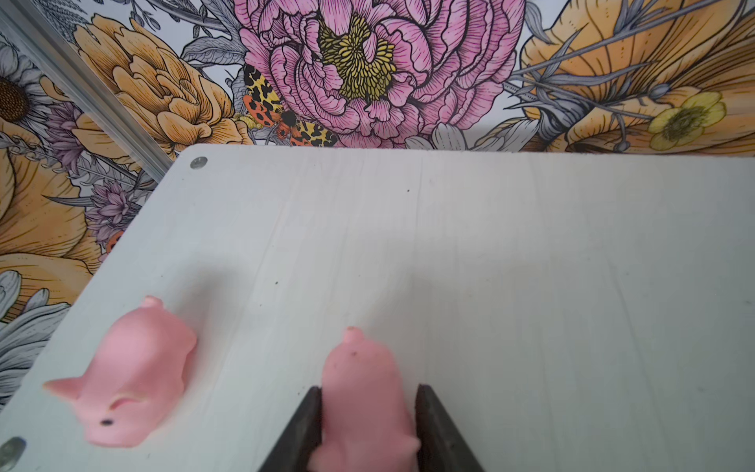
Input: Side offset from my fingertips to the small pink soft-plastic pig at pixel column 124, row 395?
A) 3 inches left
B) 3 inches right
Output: A
